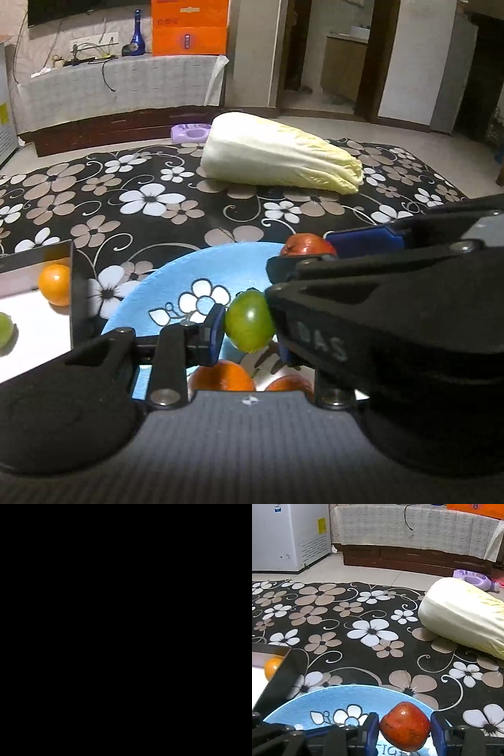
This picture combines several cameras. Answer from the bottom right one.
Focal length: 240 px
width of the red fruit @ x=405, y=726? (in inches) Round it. 1 inch.
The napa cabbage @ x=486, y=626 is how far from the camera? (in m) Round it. 0.29 meters.
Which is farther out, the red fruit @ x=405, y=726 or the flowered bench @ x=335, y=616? The flowered bench.
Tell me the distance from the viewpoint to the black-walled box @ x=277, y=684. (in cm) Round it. 24 centimeters.
